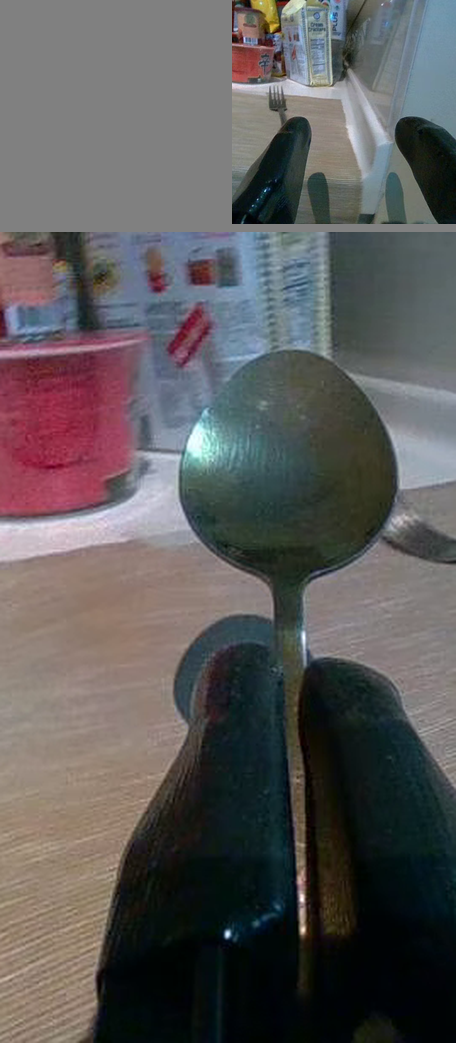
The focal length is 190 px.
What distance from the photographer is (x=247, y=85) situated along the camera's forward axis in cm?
40.6

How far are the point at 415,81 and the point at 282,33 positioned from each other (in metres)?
0.463

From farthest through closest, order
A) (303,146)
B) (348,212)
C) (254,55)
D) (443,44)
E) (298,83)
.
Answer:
(298,83) → (254,55) → (348,212) → (443,44) → (303,146)

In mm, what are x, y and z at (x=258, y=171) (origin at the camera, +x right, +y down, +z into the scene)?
(-28, 19, 61)

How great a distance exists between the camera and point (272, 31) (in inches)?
19.97

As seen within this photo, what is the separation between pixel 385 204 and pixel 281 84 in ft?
1.270

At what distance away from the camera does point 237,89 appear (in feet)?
1.165

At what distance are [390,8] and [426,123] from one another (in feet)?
0.478

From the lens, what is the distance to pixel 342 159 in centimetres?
16.9

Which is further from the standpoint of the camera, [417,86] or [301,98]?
[301,98]

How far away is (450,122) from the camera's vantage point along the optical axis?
0.130m

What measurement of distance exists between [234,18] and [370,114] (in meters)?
0.507

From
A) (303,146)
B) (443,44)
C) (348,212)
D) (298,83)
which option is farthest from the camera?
(298,83)

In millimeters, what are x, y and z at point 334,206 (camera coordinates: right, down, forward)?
(-7, 76, 151)

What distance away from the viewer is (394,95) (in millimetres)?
143

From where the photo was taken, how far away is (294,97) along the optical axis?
350 mm

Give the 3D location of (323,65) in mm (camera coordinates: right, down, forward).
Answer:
(-53, -116, 470)

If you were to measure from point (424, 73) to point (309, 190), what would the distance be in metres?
0.119

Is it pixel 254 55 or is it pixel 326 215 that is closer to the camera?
pixel 326 215

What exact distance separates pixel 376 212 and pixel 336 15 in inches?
18.65

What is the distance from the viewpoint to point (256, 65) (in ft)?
1.346

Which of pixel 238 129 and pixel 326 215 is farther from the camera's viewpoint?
pixel 238 129

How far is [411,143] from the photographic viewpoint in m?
0.089
